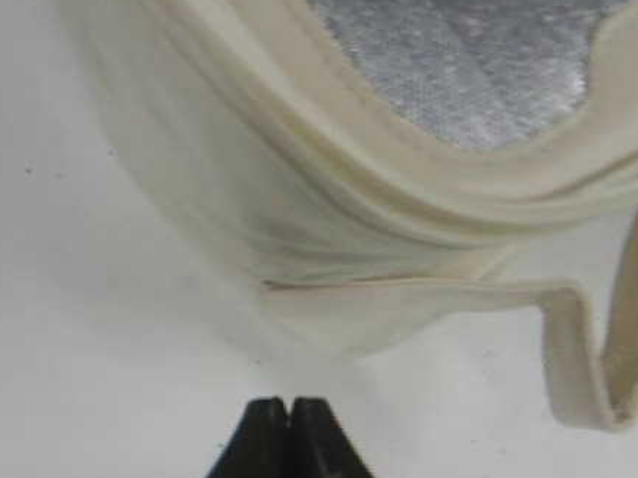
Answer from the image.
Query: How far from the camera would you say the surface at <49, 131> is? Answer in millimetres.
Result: Looks like 266 millimetres.
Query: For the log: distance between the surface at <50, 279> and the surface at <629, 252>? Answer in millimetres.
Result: Roughly 214 millimetres.
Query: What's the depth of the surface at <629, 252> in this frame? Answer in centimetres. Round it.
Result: I'd say 28 centimetres.
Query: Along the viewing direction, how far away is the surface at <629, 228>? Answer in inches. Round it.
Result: Depth: 11 inches.
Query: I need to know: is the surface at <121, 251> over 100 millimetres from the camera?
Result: yes
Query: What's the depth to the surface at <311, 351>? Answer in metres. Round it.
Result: About 0.25 metres.
